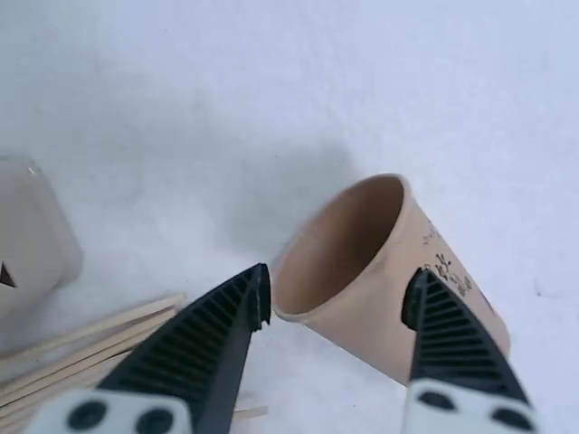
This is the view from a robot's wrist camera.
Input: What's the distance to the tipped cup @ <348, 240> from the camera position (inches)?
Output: 8.0 in
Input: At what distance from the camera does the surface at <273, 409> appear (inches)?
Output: 9.6 in
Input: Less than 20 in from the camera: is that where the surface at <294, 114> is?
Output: yep
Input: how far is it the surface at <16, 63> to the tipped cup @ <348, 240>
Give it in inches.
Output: 7.1 in
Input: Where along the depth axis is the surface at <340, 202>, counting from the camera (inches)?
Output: 7.7 in
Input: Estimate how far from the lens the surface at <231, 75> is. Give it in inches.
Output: 7.4 in
